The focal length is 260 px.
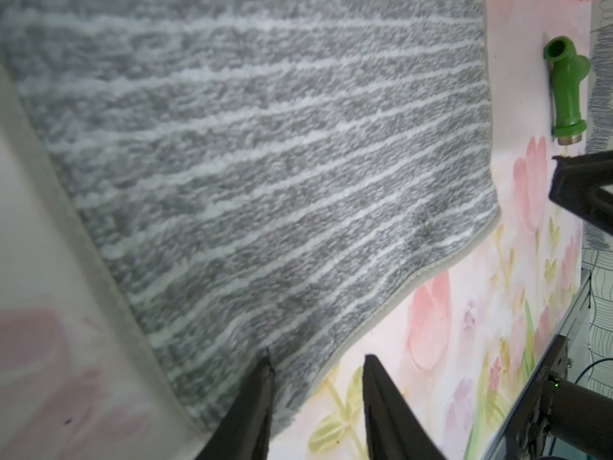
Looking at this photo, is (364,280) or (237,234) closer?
(237,234)

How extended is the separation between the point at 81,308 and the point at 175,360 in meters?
0.029

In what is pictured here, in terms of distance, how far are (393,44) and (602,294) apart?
652 mm

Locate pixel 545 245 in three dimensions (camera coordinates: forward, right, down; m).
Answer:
(0.297, 0.290, 0.017)

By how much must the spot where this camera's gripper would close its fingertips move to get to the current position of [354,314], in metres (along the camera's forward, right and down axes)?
(0.026, 0.018, -0.011)

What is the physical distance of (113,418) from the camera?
0.079 meters

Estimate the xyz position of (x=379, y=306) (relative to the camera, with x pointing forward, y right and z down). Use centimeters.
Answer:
(13.1, 3.8, 3.7)

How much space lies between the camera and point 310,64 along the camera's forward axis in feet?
0.306

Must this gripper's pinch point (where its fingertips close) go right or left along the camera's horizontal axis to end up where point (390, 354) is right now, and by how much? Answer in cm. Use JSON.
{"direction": "right", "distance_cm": 4.3}

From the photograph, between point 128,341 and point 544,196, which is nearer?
point 128,341

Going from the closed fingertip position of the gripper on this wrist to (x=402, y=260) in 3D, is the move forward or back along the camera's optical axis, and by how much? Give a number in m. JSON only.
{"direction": "forward", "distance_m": 0.040}

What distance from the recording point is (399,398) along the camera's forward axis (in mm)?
72

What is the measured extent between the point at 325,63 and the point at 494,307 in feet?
0.790

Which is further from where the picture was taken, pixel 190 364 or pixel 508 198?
pixel 508 198

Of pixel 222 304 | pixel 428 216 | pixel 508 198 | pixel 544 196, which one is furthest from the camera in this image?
pixel 544 196

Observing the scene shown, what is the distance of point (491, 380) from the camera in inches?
9.23

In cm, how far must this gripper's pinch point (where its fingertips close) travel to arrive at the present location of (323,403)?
3.8

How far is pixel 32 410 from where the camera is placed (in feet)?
0.228

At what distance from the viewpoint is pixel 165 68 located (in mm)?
71

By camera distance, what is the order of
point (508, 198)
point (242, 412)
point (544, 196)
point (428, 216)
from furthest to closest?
point (544, 196), point (508, 198), point (428, 216), point (242, 412)

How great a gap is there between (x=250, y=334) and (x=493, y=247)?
0.215 metres

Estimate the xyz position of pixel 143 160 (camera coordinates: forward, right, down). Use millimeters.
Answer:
(72, -44, -18)

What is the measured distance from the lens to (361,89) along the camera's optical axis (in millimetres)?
107

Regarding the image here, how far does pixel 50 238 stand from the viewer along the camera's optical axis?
6.7 centimetres

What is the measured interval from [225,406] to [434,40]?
185 millimetres

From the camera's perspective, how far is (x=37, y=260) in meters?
0.067
